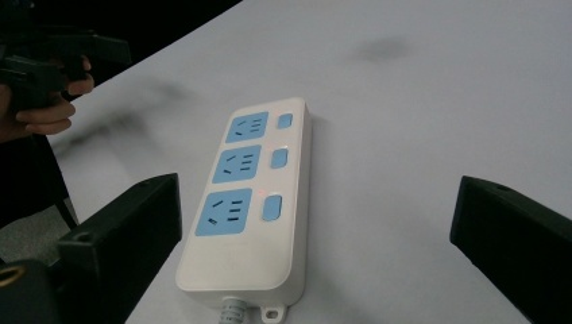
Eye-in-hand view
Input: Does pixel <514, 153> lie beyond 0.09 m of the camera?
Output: yes
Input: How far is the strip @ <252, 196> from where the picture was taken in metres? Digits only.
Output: 0.192
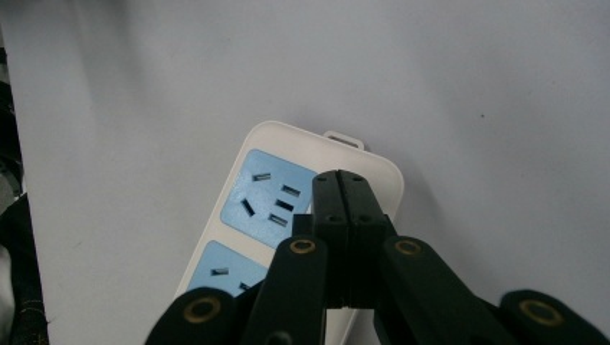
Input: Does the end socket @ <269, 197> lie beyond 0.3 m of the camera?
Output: no
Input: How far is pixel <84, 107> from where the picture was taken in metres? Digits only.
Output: 0.211
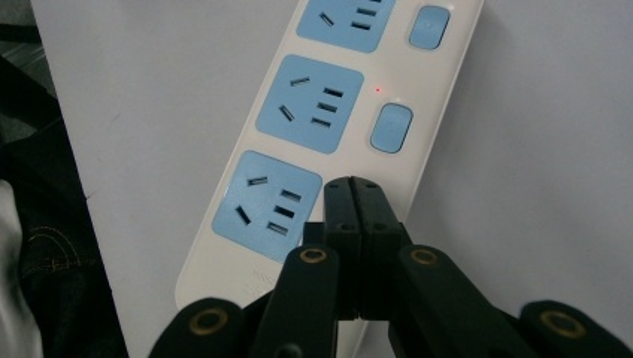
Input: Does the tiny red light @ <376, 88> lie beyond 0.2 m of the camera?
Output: no
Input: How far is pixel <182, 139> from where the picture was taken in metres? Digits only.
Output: 0.168
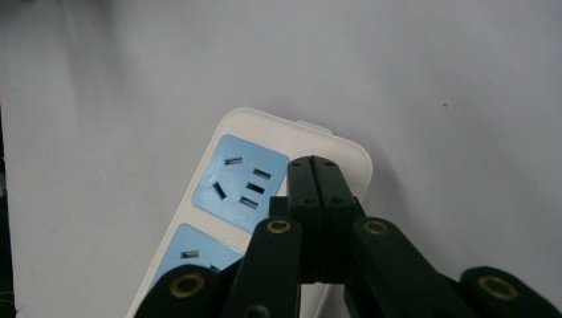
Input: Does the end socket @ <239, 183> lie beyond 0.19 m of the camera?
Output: no
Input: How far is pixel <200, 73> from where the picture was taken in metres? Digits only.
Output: 0.179
